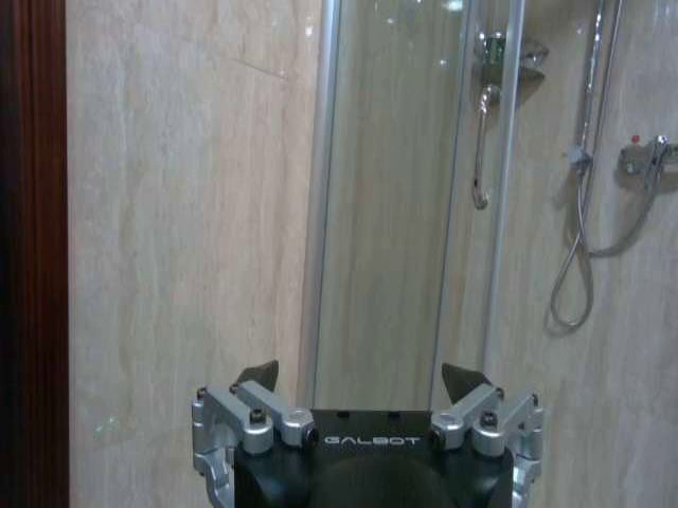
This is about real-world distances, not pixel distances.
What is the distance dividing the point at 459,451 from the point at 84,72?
0.720 metres

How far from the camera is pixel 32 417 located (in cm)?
57.1

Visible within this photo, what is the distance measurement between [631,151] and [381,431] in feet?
4.241

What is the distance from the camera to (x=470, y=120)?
1.967 feet

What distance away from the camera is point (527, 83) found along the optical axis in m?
1.229

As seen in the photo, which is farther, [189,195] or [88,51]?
[189,195]

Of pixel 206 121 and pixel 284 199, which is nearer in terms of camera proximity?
pixel 206 121

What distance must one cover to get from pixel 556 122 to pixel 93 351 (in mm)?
1445

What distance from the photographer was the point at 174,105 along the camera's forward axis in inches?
26.38

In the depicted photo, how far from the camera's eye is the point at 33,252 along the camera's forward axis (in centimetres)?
54.5

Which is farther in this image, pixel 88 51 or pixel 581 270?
pixel 581 270

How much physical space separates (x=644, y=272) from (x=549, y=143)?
0.433 metres

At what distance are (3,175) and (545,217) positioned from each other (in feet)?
4.633

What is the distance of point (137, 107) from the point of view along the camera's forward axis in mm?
630

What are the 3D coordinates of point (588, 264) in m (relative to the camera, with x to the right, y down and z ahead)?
(0.806, 0.014, 1.131)

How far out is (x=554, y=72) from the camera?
48.78 inches

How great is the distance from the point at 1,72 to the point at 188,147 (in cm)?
26.9

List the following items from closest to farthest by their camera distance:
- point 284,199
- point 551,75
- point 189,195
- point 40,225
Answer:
point 40,225 → point 189,195 → point 284,199 → point 551,75

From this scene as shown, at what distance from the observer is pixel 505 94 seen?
58.0 centimetres

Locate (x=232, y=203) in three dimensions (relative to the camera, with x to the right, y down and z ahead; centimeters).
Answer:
(-24.9, -9.2, 76.8)

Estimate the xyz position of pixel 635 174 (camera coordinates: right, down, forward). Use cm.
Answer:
(90.0, -19.6, 106.0)

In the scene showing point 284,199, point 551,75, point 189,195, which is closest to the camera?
point 189,195

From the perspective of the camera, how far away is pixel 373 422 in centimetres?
13.8
